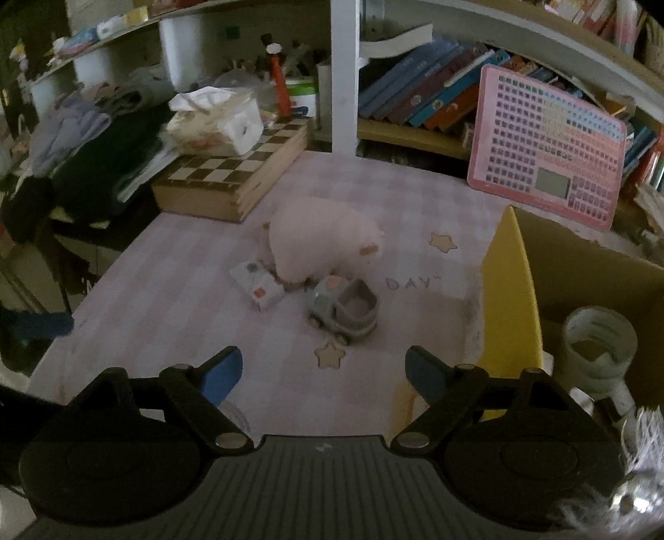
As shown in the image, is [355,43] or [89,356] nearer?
[89,356]

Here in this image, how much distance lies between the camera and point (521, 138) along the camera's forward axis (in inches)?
15.14

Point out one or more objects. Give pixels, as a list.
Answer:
- white tape roll [600, 347]

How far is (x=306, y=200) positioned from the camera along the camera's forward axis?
0.29 m

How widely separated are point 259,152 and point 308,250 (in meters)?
0.22

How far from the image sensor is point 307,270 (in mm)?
284

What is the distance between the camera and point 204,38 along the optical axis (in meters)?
0.56

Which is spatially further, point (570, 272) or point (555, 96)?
point (555, 96)

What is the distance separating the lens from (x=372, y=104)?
0.50m

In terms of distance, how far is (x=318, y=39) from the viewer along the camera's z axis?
0.58 m

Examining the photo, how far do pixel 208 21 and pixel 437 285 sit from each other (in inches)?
31.72

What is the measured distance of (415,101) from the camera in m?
0.47

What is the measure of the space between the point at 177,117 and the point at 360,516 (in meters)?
0.48

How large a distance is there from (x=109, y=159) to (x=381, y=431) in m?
0.52

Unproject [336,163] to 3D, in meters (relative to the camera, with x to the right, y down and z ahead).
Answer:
(0.024, -0.187, 0.484)

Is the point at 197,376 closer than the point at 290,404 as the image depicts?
Yes

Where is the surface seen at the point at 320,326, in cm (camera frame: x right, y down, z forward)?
(-0.1, 4.3, 27.3)

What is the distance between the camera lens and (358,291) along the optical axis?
0.828 ft
